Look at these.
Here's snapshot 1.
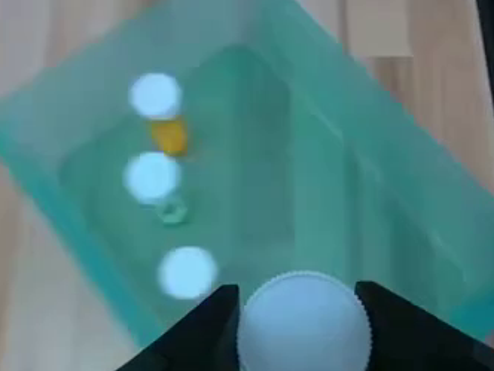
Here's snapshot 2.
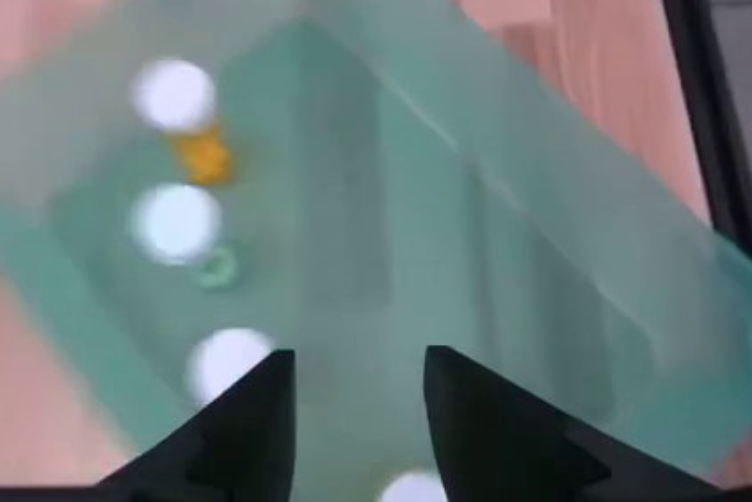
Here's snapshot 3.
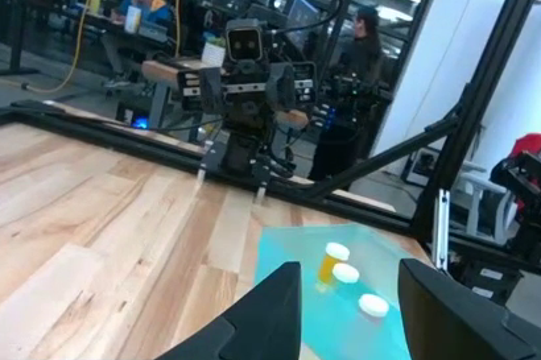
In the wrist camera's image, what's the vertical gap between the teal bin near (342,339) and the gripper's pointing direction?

18.9 centimeters down

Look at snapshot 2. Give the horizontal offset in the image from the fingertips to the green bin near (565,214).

10.0 centimeters to the right

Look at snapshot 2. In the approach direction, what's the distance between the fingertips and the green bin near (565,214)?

14.0 centimeters

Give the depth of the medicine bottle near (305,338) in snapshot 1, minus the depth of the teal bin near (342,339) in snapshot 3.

-28.9 centimeters

